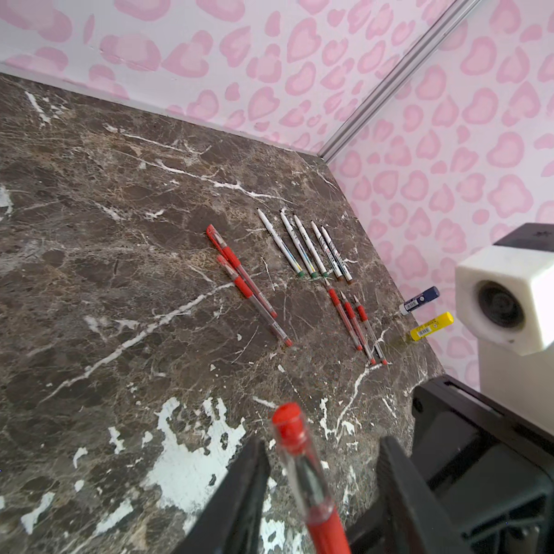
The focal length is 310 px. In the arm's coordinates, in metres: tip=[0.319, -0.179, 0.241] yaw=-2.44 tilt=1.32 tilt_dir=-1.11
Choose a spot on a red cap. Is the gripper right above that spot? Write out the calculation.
Red cap: pixel (287, 418)
Where the gripper would land: (316, 456)
Gap right in the image ≈ -0.014 m
Gap up in the image ≈ 0.007 m
Image right, in the arm's axes = (cos(yaw), sin(yaw)) = (cos(-2.44), sin(-2.44)) = (-0.764, -0.645)
Image up, in the arm's axes = (-sin(yaw), cos(yaw)) = (0.645, -0.764)
Move = gap right × image right + gap up × image up = -0.014 × (-0.764, -0.645) + 0.007 × (0.645, -0.764) = (0.015, 0.004) m
Target = tip + move = (0.319, -0.179) + (0.015, 0.004) = (0.334, -0.175) m
Distance to move = √(0.015² + 0.004²) = 0.016 m
Lined up (within 0.02 m)? 0.016 < 0.02, so yes
